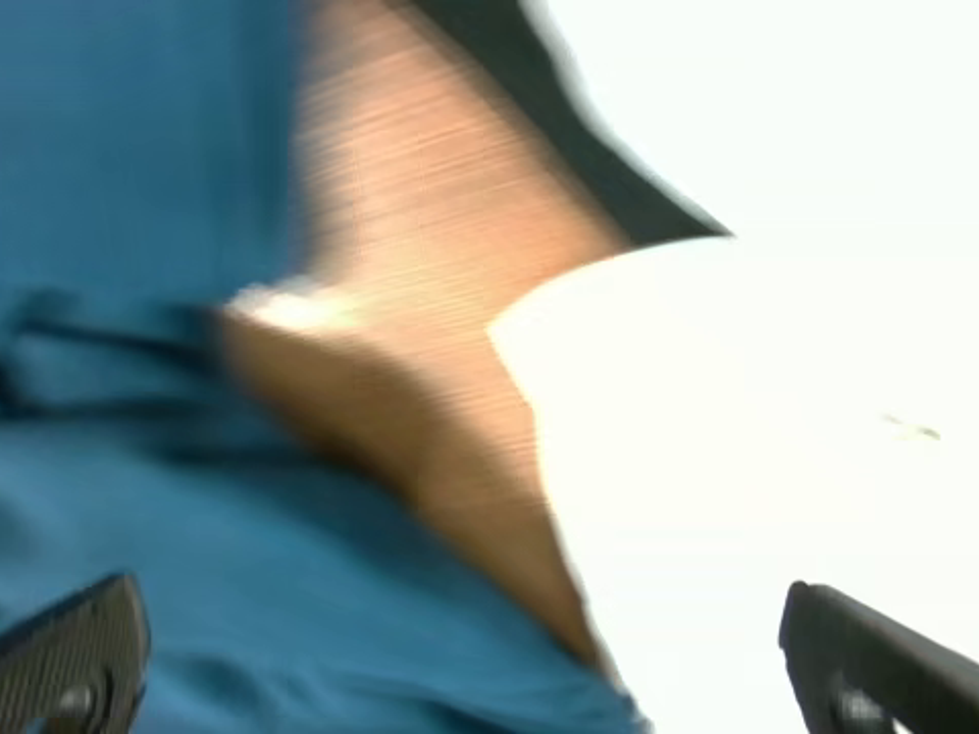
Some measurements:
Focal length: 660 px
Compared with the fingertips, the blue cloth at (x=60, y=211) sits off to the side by 6.1 in to the left.
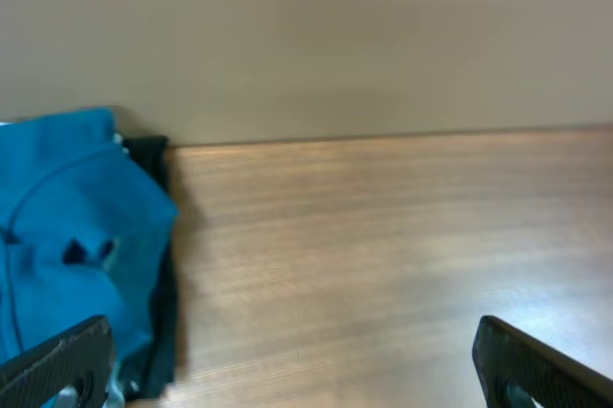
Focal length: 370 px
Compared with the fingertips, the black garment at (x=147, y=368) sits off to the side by 5.1 in to the left.
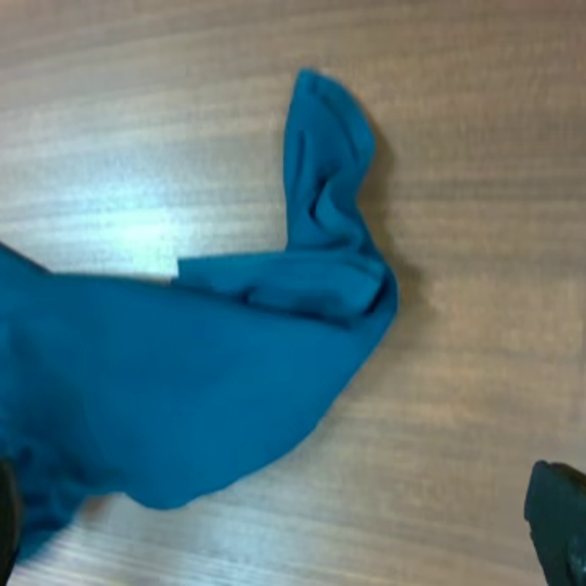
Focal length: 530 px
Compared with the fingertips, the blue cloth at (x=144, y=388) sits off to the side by 4.4 in to the left.
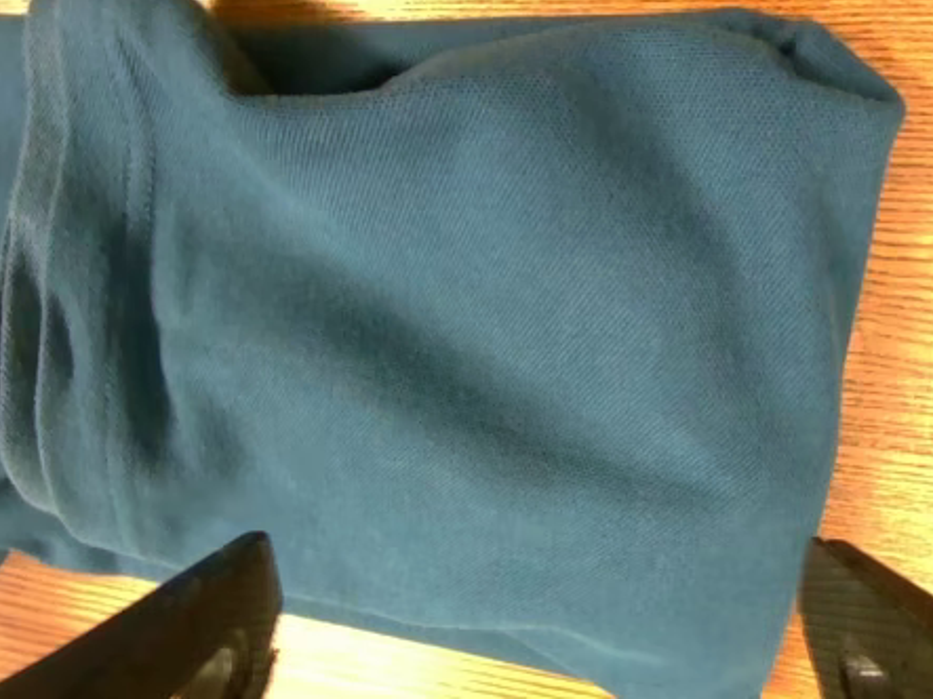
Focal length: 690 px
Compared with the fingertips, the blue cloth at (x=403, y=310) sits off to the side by 1.5 in to the left.
